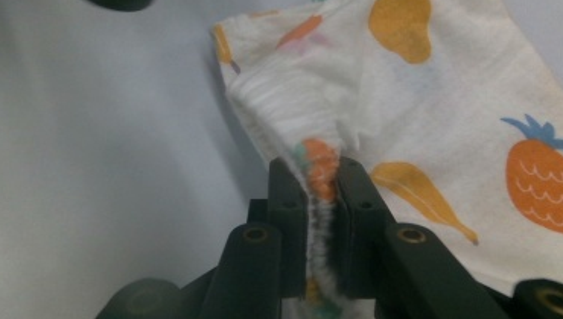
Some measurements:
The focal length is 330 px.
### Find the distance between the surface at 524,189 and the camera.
Depth: 10 cm.

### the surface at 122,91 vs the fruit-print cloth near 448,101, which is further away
Farther: the surface at 122,91

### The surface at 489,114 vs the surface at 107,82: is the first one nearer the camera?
Yes

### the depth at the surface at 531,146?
Somewhere near 10 cm.

